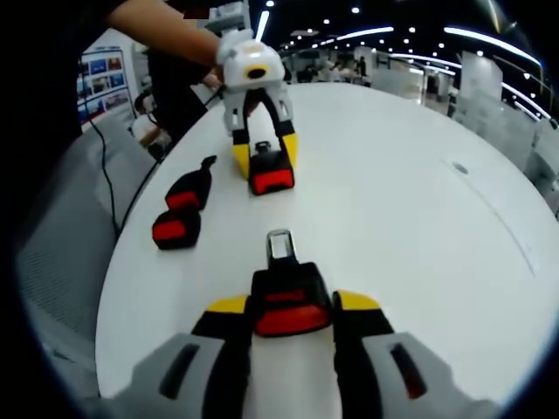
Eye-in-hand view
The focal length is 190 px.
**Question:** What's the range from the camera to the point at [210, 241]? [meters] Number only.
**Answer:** 0.178

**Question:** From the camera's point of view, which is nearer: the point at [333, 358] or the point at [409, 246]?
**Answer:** point at [333, 358]

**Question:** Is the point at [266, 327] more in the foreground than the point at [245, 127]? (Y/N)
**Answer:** Y

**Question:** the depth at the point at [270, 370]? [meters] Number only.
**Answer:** 0.092

